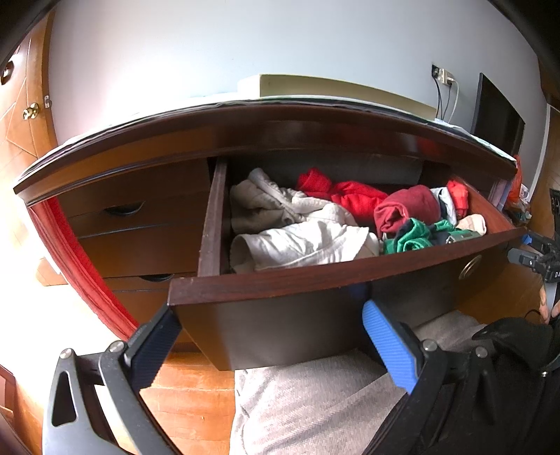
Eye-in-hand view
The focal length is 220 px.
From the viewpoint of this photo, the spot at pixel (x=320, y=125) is 21.9 centimeters away.
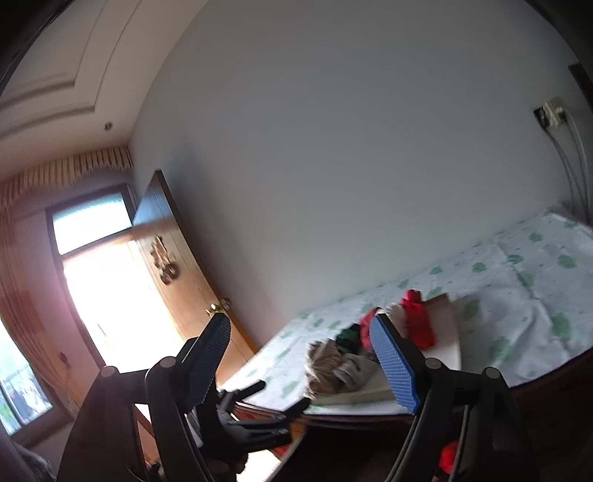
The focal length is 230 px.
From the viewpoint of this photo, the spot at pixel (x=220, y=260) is 129.4 centimeters away.
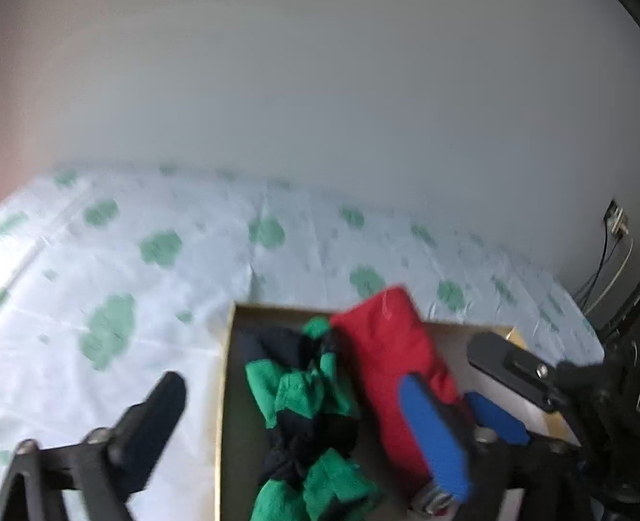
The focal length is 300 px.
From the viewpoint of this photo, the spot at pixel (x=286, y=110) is 37.7 centimeters away.
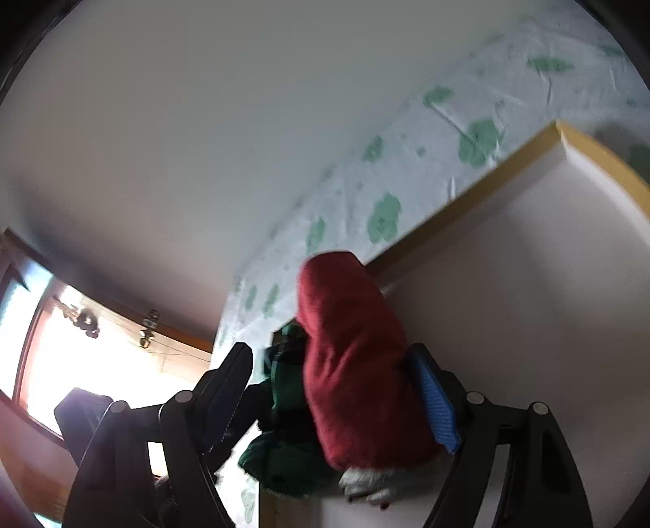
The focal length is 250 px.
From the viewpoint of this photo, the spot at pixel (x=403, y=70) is 25.6 centimeters away.
